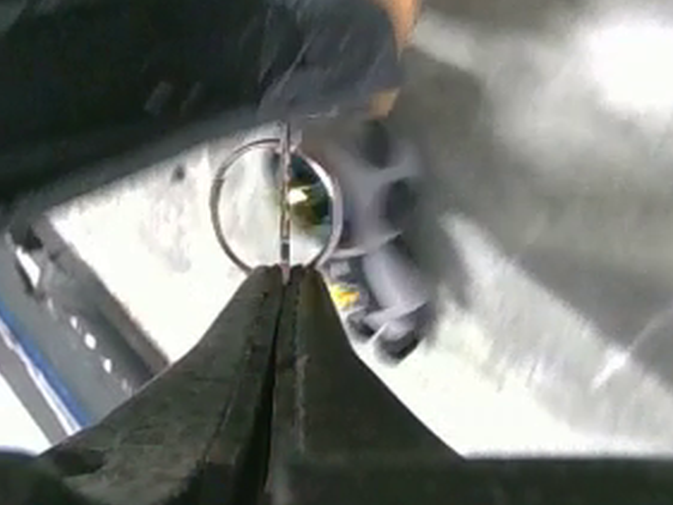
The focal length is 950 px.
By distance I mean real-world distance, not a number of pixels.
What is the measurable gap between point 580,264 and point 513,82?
0.030 m

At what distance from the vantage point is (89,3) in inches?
3.98

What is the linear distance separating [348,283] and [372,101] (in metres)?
0.052

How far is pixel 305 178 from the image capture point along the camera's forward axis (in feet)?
0.539

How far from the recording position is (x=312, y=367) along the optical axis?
0.103m

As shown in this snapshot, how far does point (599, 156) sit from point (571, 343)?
3.5 cm

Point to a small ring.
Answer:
(228, 214)

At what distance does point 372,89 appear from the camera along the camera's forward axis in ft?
0.385

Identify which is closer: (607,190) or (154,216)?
(607,190)

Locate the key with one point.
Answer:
[293, 202]

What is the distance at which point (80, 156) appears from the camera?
0.362ft

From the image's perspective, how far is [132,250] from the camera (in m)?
0.286

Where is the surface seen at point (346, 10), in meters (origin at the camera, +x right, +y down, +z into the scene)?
(0.001, -0.028, 0.109)

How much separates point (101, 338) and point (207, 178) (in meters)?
0.139

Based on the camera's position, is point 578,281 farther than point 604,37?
Yes

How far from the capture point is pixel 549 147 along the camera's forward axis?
0.458 feet

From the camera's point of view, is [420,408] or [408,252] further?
[420,408]

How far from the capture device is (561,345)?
0.511 feet

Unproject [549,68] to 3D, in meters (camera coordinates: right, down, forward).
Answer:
(0.030, -0.026, 0.133)
